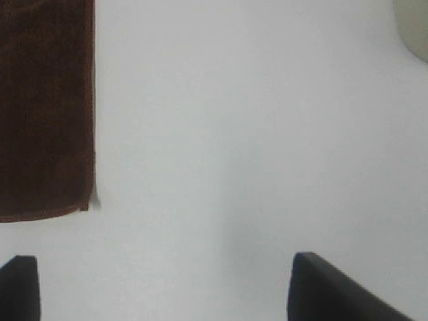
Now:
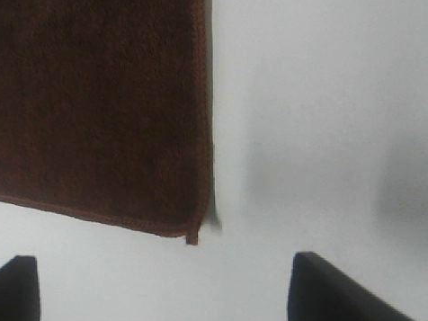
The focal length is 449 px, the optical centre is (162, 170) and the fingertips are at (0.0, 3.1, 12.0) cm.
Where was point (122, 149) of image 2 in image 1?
[25, 162]
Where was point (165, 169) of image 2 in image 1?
[61, 170]
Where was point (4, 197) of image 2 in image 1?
out of view
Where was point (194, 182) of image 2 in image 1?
[83, 176]
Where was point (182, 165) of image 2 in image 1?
[74, 165]
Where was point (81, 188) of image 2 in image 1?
out of view
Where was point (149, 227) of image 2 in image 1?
[45, 215]
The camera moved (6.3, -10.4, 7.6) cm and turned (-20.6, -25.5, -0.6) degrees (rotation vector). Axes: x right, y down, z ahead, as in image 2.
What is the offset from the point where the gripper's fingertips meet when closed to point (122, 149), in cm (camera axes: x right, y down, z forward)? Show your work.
Same point in image 1: (25, 162)
Lens distortion: small
Corrected for the turn = (25, 162) rotated by (20.6, 25.5, 0.6) degrees = (230, -8)
Shift in y = -8 − 149 = -157 px
Pixels from centre = -8 − 170 = -178 px
Depth = (focal length × move down − pixels from centre × move ahead) ÷ shift = (449 × (-10.4) − (-178) × 7.6) ÷ (-157) = (-4669.6 − (-1352.8)) ÷ (-157) = -3316.8 ÷ (-157) = 21.1 cm
Right of the camera = (x − centre x) × depth ÷ focal length = (122 − 162) × 21.1 ÷ 449 = -1.9 cm
Down from the camera = (y − centre y) × depth ÷ focal length = (149 − 170) × 21.1 ÷ 449 = -1.0 cm
Offset = (right, down, depth) − fingertips = (-1.9, -1.0, 21.1) − (0.0, 3.1, 12.0) = (-1.9, -4.1, 9.1) cm
Would the fingertips close on that exact spot? no
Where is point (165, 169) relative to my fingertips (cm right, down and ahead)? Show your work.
Same point in image 1: (61, 170)
Lens distortion: small
Corrected for the turn = (61, 170) rotated by (20.6, 25.5, 0.6) degrees = (268, -2)
Shift in y = -2 − 169 = -171 px
Pixels from centre = -2 − 170 = -172 px
Depth = (focal length × move down − pixels from centre × move ahead) ÷ shift = (449 × (-10.4) − (-172) × 7.6) ÷ (-171) = (-4669.6 − (-1307.2)) ÷ (-171) = -3362.4 ÷ (-171) = 19.7 cm
Right of the camera = (x − centre x) × depth ÷ focal length = (165 − 162) × 19.7 ÷ 449 = 0.1 cm
Down from the camera = (y − centre y) × depth ÷ focal length = (169 − 170) × 19.7 ÷ 449 = 0.0 cm
Offset = (right, down, depth) − fingertips = (0.1, 0.0, 19.7) − (0.0, 3.1, 12.0) = (0.1, -3.1, 7.7) cm
Would the fingertips close on that exact spot? no
